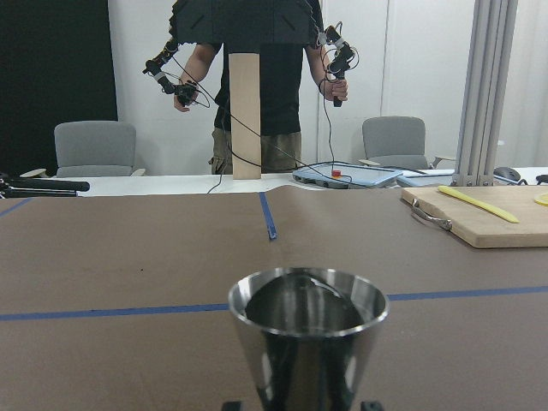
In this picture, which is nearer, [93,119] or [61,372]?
[61,372]

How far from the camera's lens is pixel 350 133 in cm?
266.0

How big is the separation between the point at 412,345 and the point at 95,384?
0.217 metres

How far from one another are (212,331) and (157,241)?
216 millimetres

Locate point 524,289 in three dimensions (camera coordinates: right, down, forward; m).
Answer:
(0.233, 0.076, 0.370)

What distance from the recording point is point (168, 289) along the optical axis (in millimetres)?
372

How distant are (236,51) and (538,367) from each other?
116.6 centimetres

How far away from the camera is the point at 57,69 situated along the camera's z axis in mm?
2216

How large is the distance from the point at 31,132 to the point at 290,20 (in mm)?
1795

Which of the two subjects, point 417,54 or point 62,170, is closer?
point 62,170

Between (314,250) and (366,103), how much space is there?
7.706 feet

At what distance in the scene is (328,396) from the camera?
0.560ft

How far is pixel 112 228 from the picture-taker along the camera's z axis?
0.542 metres

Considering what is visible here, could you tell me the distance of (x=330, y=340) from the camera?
162mm

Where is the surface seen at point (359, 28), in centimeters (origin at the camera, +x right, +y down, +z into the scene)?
(53.0, -112.0, 248.9)

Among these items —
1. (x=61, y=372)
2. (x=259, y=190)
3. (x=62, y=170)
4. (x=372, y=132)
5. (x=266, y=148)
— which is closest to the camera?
(x=61, y=372)

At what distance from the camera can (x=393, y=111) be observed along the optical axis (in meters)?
2.659

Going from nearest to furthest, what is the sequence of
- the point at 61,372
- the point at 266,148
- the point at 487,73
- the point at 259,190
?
the point at 61,372 < the point at 487,73 < the point at 259,190 < the point at 266,148

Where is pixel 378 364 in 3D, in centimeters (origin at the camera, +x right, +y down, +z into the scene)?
(7.1, 10.6, 26.9)

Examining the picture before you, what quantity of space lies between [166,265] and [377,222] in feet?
0.974

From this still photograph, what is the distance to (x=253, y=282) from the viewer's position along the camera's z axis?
22.2cm

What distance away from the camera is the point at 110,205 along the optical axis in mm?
652

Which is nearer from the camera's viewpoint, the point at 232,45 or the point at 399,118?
the point at 232,45
